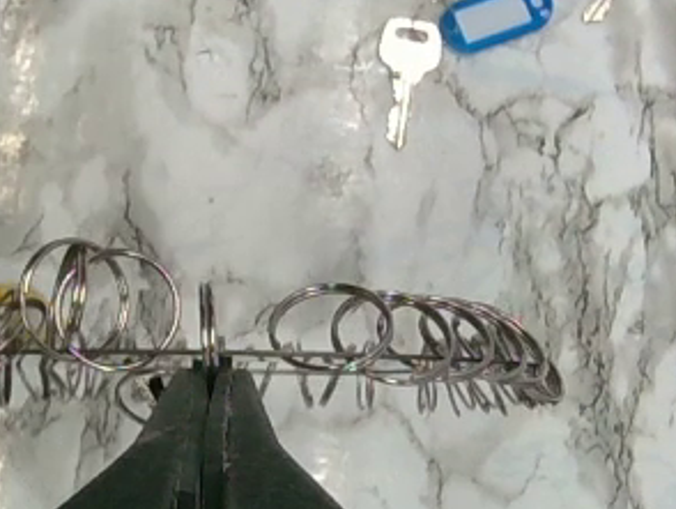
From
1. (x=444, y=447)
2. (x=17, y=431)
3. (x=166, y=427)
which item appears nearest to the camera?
(x=166, y=427)

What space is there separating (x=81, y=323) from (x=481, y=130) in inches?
7.08

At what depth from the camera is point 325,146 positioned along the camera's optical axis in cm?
36.8

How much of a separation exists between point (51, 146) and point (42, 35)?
0.148 feet

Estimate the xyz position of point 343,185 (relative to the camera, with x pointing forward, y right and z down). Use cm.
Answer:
(36.8, 0.2, -2.8)

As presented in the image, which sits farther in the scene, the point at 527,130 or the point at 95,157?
the point at 527,130

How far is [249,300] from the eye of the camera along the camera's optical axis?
0.359 metres

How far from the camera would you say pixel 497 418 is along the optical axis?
370mm

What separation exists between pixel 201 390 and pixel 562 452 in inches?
10.66

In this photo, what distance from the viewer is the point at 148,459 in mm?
102

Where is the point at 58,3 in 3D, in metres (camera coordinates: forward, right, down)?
(0.357, -0.113, -0.101)

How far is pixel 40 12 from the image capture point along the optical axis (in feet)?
1.166

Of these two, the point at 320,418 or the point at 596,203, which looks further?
the point at 596,203

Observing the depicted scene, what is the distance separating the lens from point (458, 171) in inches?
14.78

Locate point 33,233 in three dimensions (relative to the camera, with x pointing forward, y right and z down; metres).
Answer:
(0.349, -0.121, -0.008)

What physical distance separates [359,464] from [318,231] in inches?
3.70

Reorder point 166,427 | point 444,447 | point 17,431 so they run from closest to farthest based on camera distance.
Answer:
point 166,427
point 17,431
point 444,447

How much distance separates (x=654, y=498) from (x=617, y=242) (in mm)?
105

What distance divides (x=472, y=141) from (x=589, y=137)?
0.162 ft

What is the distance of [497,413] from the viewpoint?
371mm

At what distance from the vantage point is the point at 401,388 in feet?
1.199

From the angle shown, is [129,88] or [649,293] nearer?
[129,88]

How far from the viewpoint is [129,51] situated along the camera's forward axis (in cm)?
35.9
